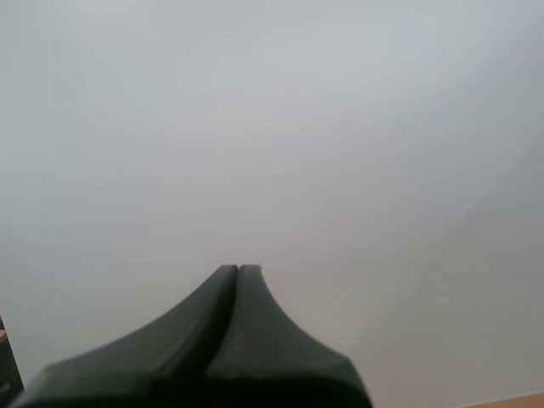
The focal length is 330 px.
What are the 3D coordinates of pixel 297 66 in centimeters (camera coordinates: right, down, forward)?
(3.0, -20.6, 49.7)

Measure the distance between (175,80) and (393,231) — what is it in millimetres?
408

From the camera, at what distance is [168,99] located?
0.502m

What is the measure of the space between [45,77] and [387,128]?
523 mm

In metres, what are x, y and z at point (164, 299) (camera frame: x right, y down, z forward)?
(-0.184, 0.156, 0.532)

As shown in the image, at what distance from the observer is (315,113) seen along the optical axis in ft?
1.652

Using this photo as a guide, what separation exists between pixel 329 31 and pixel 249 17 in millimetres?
121

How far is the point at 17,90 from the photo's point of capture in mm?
498

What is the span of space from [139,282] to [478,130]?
1.908ft

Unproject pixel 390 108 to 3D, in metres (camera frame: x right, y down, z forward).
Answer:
(0.171, -0.144, 0.500)

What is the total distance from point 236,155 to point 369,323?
33.8 centimetres

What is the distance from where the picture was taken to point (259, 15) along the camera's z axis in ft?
1.604

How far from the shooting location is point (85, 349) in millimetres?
541

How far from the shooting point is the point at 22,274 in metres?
0.533

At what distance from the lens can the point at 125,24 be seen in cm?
48.9

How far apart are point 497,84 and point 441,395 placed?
495 millimetres

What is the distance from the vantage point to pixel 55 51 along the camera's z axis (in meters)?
0.489

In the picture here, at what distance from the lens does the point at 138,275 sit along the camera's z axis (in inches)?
20.84
